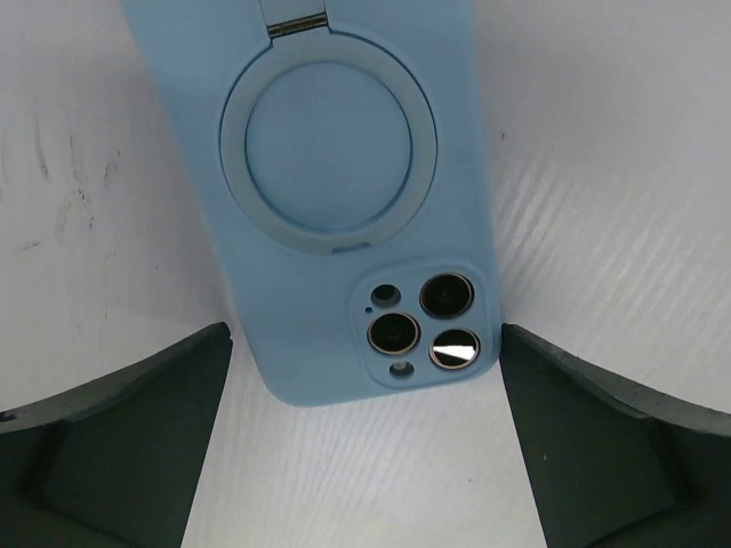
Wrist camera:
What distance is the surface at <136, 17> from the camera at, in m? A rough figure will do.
0.11 m
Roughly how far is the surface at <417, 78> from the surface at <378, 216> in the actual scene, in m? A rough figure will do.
0.04 m
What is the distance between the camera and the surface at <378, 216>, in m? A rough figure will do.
0.13 m
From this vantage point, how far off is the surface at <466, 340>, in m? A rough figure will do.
0.14 m
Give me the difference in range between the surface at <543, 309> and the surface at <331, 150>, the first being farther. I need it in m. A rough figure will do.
0.03 m
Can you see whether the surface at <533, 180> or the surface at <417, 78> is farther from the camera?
the surface at <533, 180>
